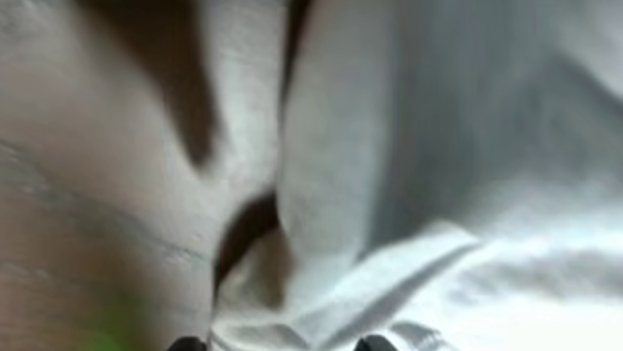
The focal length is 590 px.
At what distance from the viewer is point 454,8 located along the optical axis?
0.294 ft

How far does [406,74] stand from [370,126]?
11 mm

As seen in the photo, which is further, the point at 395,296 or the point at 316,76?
the point at 395,296

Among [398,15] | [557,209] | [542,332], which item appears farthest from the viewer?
[542,332]

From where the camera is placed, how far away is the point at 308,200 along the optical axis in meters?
0.110

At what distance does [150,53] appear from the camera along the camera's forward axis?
3.53 inches

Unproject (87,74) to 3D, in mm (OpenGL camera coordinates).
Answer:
(-36, 16, -91)

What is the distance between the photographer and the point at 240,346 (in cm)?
13.6

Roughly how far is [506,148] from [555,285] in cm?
4.1

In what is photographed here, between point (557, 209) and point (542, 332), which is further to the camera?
point (542, 332)

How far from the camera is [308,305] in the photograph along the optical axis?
125 millimetres

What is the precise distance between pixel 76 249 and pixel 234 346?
0.043 meters

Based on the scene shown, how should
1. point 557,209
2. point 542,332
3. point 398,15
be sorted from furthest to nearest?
1. point 542,332
2. point 557,209
3. point 398,15

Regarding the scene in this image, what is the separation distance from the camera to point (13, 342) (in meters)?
0.135

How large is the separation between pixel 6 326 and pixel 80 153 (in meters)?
0.057

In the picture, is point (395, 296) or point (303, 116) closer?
point (303, 116)

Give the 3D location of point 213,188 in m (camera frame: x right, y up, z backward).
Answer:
(-0.019, -0.002, -0.110)

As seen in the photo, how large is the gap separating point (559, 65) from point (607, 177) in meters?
0.025

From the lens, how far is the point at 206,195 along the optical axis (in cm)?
11.1

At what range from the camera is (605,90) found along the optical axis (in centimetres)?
10.2

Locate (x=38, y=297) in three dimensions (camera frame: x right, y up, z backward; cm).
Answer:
(-6.0, -2.7, -12.5)

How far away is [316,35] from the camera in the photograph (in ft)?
0.297

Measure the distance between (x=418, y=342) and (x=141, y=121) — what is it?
0.087 metres
